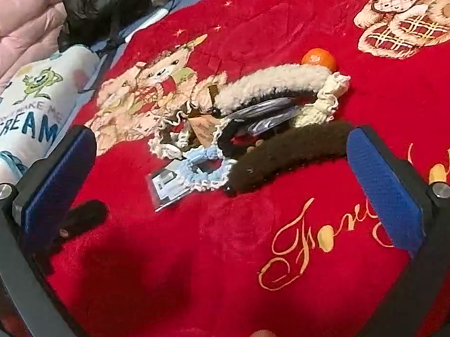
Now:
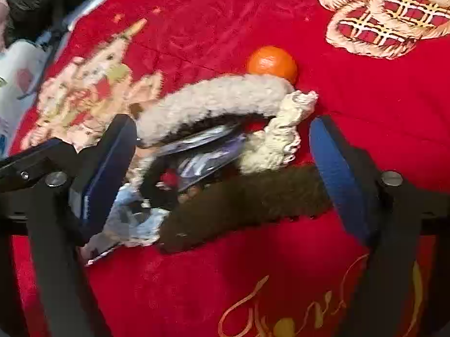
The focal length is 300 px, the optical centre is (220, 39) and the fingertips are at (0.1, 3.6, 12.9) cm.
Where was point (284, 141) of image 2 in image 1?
[327, 104]
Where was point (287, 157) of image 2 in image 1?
[329, 117]
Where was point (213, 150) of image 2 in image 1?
[276, 114]
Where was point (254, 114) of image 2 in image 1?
[306, 90]
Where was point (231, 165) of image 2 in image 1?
[287, 124]
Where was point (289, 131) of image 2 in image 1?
[331, 96]
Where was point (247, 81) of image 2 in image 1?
[302, 67]
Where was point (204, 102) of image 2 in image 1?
[271, 81]
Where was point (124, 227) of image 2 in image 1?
[197, 176]
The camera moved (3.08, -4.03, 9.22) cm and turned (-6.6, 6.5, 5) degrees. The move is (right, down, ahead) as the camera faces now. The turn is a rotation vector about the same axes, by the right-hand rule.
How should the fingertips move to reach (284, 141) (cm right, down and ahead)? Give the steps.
Match in image 1: (327, 104)
Lens distortion: small
With the camera's turn undone = (327, 104) rotated by (6.6, -6.5, -5) degrees = (292, 59)
Disparity in y = 59 - 141 = -82 px
Pixels from centre = 59 - 39 = 20 px
Depth = (focal length · move down - pixels from centre · move ahead) / disparity = (300 · (-4.03) - 20 · 9.22) / (-82) = (-1209 - 184.4) / (-82) = -1393.4 / (-82) = 17.0 cm
Right of the camera ≈ 3.8 cm
Down from the camera ≈ 6.1 cm
Offset = (right, down, depth) - fingertips = (3.8, 6.1, 17.0) - (0.1, 3.6, 12.9) = (3.7, 2.5, 4.1) cm
Would closing now pinch that exact spot? no
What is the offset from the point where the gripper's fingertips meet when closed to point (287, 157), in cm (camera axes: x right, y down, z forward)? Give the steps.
Match in image 1: (329, 117)
Lens distortion: significant, but it mostly cancels in the depth
With the camera's turn undone = (329, 117) rotated by (6.6, -6.5, -5) degrees = (295, 71)
Disparity in y = 71 - 157 = -86 px
Pixels from centre = 71 - 39 = 32 px
Depth = (focal length · move down - pixels from centre · move ahead) / disparity = (300 · (-4.03) - 32 · 9.22) / (-86) = (-1209 - 295.04) / (-86) = -1504.04 / (-86) = 17.5 cm
Right of the camera ≈ 4.2 cm
Down from the camera ≈ 7.4 cm
Offset = (right, down, depth) - fingertips = (4.2, 7.4, 17.5) - (0.1, 3.6, 12.9) = (4.1, 3.8, 4.6) cm
Would closing now pinch that exact spot? no
